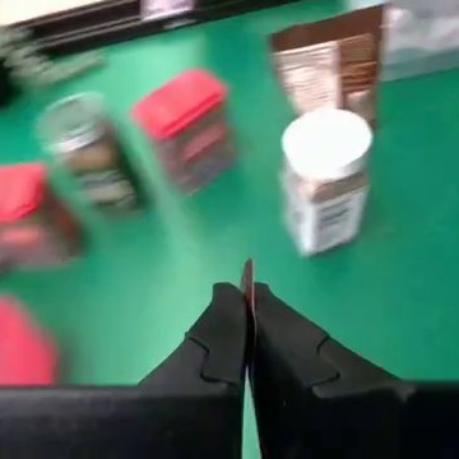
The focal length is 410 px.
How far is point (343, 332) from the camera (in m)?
0.289
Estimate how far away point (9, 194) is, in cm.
30.5
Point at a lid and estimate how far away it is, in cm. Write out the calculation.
Location: (168, 109)
Edge pixels: (142, 127), (214, 79)
Apparent span = sqrt((214 - 142)^2 + (127 - 79)^2) = 87 px
Real span ≈ 6.8 cm
Depth = focal length * real span / apparent span = 410 * 6.8 / 87 = 32.0 cm
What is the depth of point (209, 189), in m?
0.377
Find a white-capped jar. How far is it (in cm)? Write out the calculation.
Location: (328, 138)
Edge pixels: (282, 181), (367, 181)
Apparent span = 367 - 282 = 85 px
Real span ≈ 5.5 cm
Depth = focal length * real span / apparent span = 410 * 5.5 / 85 = 26.5 cm
